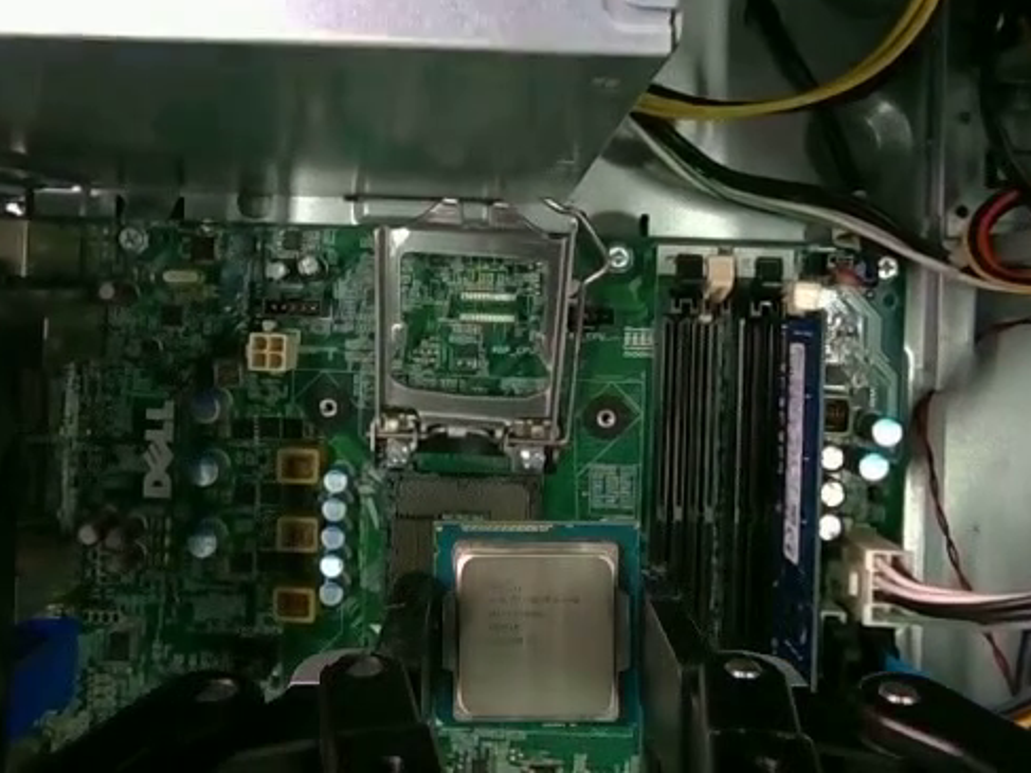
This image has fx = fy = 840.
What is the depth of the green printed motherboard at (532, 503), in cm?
22.9
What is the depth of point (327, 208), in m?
0.235
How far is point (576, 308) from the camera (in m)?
0.224
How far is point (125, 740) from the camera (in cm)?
9.0
